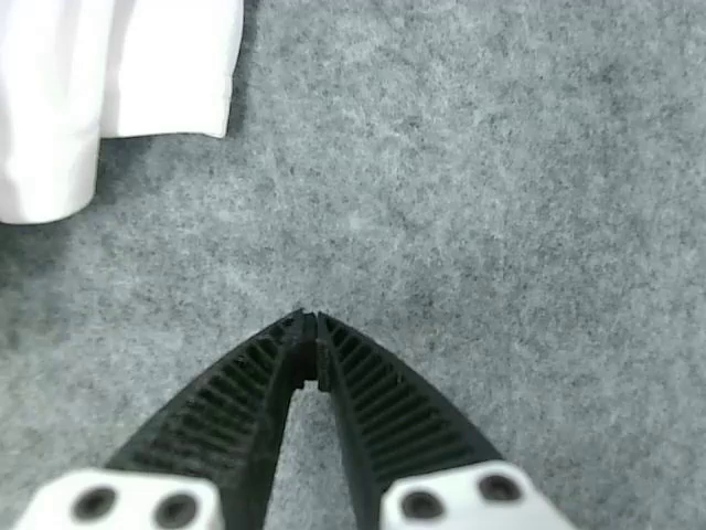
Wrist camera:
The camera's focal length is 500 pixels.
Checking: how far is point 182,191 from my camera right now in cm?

15.0

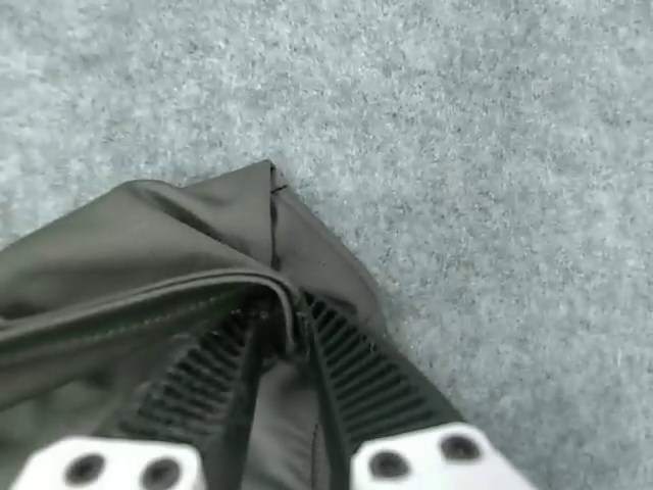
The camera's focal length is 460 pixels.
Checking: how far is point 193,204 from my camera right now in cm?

14.2

